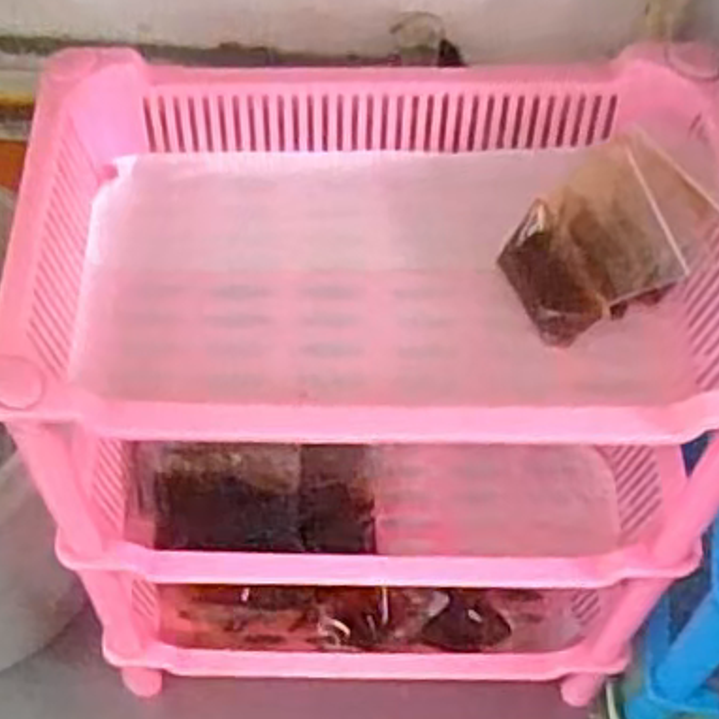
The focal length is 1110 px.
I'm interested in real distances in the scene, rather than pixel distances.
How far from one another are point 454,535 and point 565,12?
281 millimetres

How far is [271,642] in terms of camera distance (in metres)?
0.687

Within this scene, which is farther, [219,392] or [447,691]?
[447,691]

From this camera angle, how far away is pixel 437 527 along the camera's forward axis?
1.951ft

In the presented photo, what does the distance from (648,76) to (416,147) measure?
0.109 meters

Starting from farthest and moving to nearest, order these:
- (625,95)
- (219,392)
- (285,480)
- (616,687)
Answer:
(616,687) → (285,480) → (625,95) → (219,392)

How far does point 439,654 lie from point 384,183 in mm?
303

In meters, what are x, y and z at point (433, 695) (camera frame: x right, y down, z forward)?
(0.046, 0.209, 0.684)

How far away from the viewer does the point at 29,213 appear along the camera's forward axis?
45.9 centimetres

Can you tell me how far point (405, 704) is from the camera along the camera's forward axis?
679mm

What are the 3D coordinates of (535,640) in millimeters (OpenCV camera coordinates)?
(110, 176, 693)

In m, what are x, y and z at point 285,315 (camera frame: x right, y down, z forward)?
(-0.034, -0.020, 0.499)

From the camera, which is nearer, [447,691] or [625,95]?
[625,95]

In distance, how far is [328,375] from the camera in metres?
0.479

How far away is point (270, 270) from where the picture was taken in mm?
511

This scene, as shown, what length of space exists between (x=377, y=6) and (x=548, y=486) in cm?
27.2

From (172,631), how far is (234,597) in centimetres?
4.5

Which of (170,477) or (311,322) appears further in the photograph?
(170,477)

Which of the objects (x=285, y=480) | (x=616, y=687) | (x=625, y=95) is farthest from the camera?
(x=616, y=687)

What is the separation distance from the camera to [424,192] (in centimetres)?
53.1

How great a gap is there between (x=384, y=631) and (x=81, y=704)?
0.195 m

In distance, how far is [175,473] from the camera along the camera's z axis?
1.897 ft

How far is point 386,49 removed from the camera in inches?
24.26
